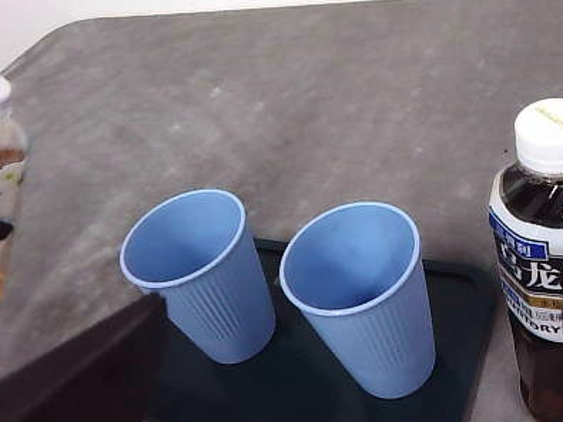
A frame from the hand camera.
In the approach direction, what's the distance between the fingertips and the oolong bottle, in mm? Return JSON.
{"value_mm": 128}

Test item: indicate whether the oolong bottle is located left or right of the gripper. Return JSON.
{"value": "right"}

